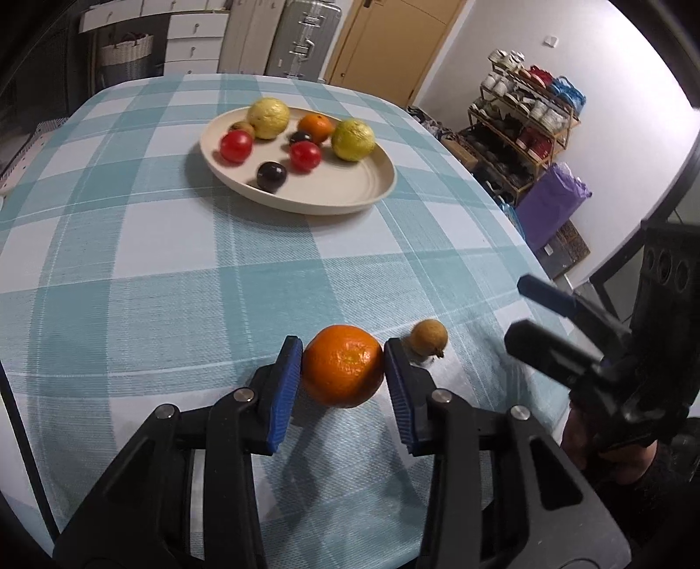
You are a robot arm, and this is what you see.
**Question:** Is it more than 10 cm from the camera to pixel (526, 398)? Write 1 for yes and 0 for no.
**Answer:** 1

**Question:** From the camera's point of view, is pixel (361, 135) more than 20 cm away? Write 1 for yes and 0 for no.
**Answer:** 1

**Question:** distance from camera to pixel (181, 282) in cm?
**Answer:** Looking through the camera, pixel (181, 282) is about 16.4 cm away.

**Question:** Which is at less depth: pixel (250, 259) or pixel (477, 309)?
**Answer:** Between pixel (250, 259) and pixel (477, 309), the lens is nearest to pixel (250, 259).

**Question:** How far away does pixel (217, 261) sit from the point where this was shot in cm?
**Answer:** Pixel (217, 261) sits 18.4 cm from the camera.

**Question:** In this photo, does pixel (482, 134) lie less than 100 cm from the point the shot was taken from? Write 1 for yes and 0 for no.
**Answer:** 0

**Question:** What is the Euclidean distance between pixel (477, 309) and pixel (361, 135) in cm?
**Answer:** Pixel (477, 309) and pixel (361, 135) sit about 23.4 cm from each other.

